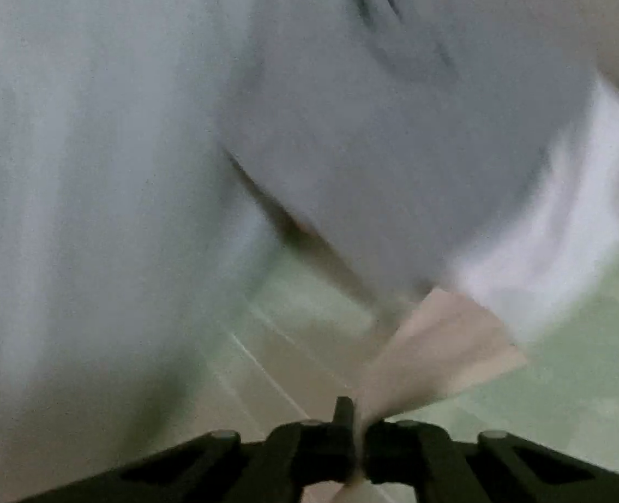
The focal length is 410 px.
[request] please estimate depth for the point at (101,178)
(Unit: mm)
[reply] About 317 mm.
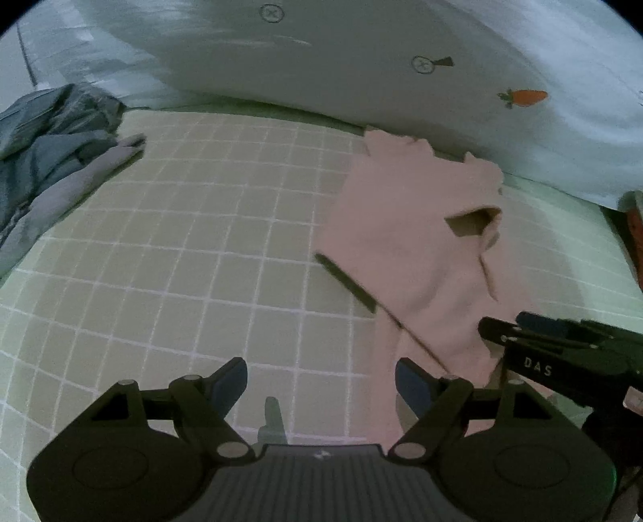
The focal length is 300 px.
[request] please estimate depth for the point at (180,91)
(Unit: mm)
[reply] About 363 mm.
